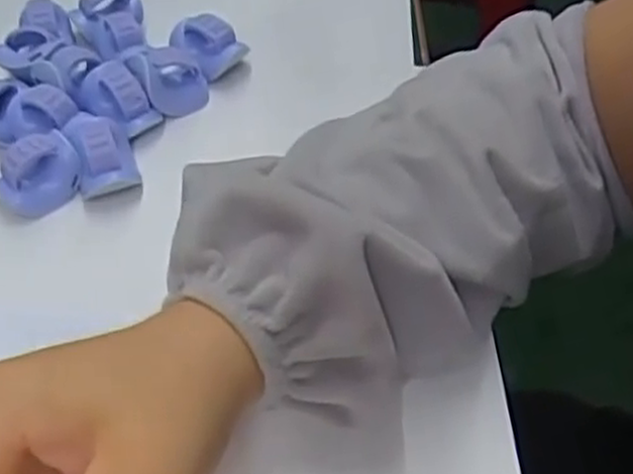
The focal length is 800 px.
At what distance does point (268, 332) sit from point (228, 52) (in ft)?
0.716

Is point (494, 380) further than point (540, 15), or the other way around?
point (540, 15)

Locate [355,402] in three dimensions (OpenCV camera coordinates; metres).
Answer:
(0.013, 0.055, 0.268)

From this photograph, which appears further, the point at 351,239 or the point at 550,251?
the point at 550,251

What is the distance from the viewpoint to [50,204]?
37.5 centimetres

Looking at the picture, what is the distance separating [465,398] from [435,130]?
0.104 meters

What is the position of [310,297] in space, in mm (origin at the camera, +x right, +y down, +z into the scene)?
(-2, 19, 251)

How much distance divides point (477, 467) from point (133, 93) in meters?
0.238

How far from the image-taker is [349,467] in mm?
298

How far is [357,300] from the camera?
0.253 m

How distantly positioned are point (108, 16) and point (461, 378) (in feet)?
0.912

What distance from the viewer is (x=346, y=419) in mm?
273

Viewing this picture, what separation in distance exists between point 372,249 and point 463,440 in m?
0.097

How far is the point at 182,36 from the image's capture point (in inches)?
16.92

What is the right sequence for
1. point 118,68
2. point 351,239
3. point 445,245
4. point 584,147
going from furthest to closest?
1. point 118,68
2. point 584,147
3. point 445,245
4. point 351,239

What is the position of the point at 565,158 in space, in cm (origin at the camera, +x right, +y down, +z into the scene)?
(9.6, -3.1, 31.9)

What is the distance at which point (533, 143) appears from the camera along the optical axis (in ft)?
1.016

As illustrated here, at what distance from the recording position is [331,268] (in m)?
0.250

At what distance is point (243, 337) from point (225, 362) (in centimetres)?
1.3

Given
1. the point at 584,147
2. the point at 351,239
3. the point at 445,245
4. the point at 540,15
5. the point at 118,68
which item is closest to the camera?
the point at 351,239

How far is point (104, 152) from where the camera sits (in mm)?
367

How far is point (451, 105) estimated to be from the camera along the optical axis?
0.315 meters

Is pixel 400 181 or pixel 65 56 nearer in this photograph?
pixel 400 181
